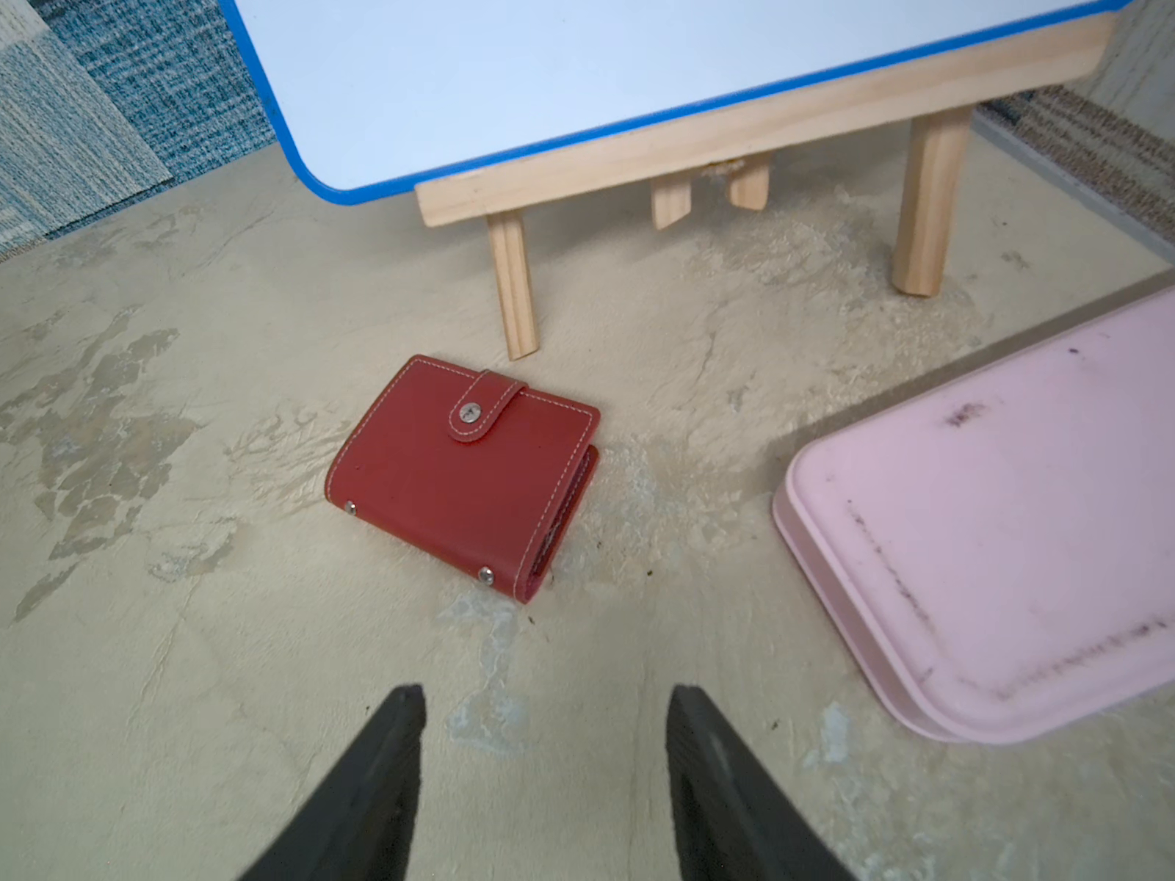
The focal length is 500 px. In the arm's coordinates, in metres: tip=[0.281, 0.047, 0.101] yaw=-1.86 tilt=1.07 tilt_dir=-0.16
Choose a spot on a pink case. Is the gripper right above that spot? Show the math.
Pink case: pixel (1020, 530)
Where the gripper would land: (605, 749)
Gap right in the picture ≈ 0.128 m
Gap up in the picture ≈ 0.050 m
Picture right, in the arm's axes = (cos(yaw), sin(yaw)) = (cos(-1.86), sin(-1.86)) = (-0.285, -0.958)
Picture up, in the arm's axes = (-sin(yaw), cos(yaw)) = (0.958, -0.285)
Move = gap right × picture right + gap up × picture up = 0.128 × (-0.285, -0.958) + 0.050 × (0.958, -0.285) = (0.011, -0.137) m
Goal = tip + move = (0.281, 0.047) + (0.011, -0.137) = (0.292, -0.090) m
Distance to move = √(0.011² + (-0.137)²) = 0.137 m
Lined up (within 0.02 m)? 0.137 ≥ 0.02, so no
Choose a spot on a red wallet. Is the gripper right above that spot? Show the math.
Red wallet: pixel (467, 460)
Where the gripper would land: (605, 749)
Gap right in the picture ≈ -0.051 m
Gap up in the picture ≈ 0.098 m
Picture right, in the arm's axes = (cos(yaw), sin(yaw)) = (cos(-1.86), sin(-1.86)) = (-0.285, -0.958)
Picture up, in the arm's axes = (-sin(yaw), cos(yaw)) = (0.958, -0.285)
Move = gap right × picture right + gap up × picture up = -0.051 × (-0.285, -0.958) + 0.098 × (0.958, -0.285) = (0.108, 0.021) m
Goal = tip + move = (0.281, 0.047) + (0.108, 0.021) = (0.389, 0.068) m
Distance to move = √(0.108² + 0.021²) = 0.110 m
Lined up (within 0.02 m)? 0.110 ≥ 0.02, so no
